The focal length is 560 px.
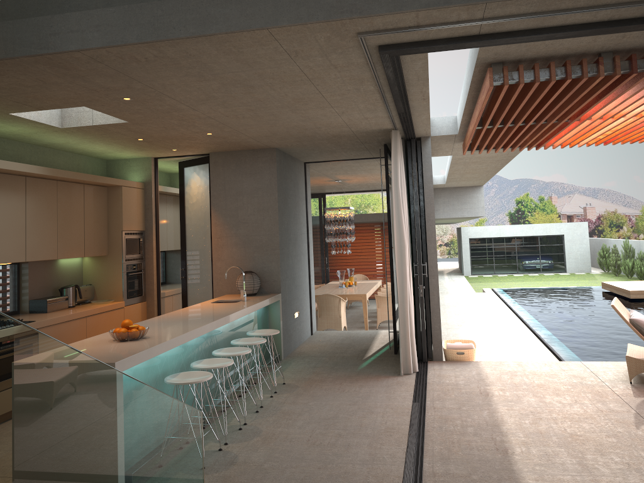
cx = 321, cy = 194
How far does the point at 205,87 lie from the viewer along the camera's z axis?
4613mm

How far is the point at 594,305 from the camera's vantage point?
44.9 ft

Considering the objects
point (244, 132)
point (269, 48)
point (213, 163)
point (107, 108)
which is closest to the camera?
point (269, 48)

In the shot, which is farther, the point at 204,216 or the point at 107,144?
the point at 204,216

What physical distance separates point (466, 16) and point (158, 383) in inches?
144

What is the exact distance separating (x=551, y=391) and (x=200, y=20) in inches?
196

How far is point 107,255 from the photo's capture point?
7631 mm

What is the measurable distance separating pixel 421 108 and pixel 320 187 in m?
9.32

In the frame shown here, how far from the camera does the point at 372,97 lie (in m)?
5.20

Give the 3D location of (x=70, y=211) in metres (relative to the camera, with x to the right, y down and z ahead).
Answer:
(-3.12, 0.21, 6.89)

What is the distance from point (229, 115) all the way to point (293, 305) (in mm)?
3674

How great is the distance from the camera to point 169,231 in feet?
31.0

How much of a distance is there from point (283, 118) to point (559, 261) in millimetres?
28849

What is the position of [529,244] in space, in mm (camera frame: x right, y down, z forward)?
(11716, 2789, 31327)

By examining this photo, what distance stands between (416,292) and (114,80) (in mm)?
4702

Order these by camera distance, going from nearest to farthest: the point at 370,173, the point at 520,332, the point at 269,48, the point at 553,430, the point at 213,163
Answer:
the point at 269,48, the point at 553,430, the point at 213,163, the point at 520,332, the point at 370,173

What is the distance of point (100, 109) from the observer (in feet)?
17.1

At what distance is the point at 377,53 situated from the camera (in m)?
3.91

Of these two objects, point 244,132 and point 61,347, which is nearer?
point 61,347

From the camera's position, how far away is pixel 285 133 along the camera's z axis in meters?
6.80

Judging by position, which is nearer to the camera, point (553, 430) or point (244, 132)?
point (553, 430)

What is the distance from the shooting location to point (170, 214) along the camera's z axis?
9.53m

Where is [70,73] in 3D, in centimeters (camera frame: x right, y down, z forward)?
(-185, -89, 408)
